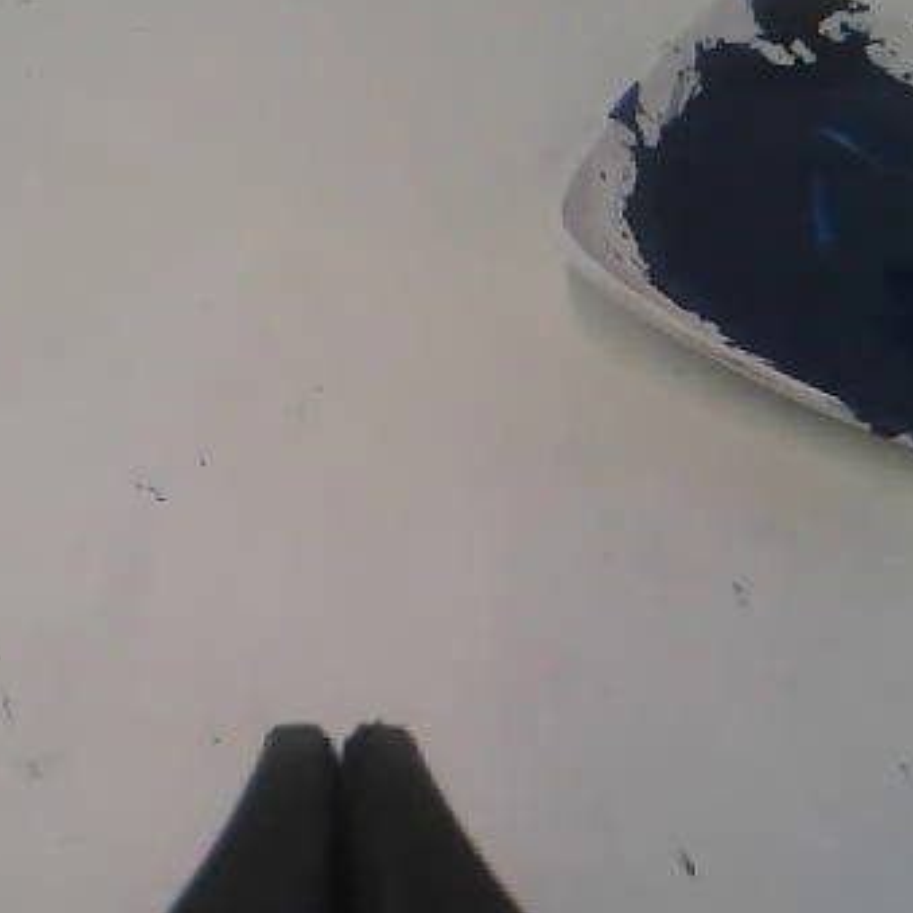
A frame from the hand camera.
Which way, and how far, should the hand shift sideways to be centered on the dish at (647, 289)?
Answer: Approximately 91 millimetres right.
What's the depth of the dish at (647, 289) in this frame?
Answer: 376 millimetres, roughly.
